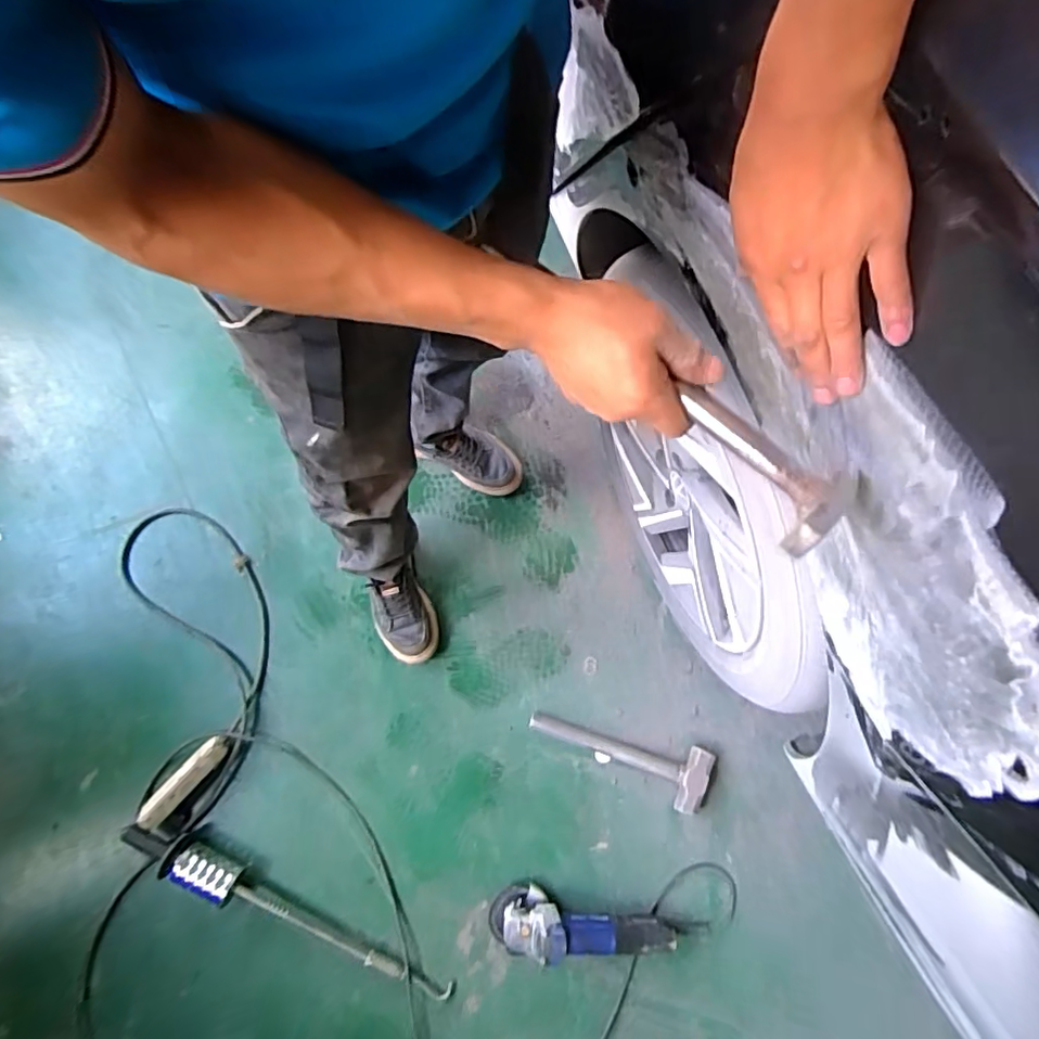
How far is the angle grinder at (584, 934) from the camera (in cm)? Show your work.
Edges: (494, 899), (674, 948)
Real size: about 29.6 cm
Size in pixels = sqrt((674 - 494)^2 + (948 - 899)^2) = 187 px
Focal length: about 630 px
Distance from the camera = focal length * real size / size in pixels = 630 * 29.6 / 187 = 99.7 cm
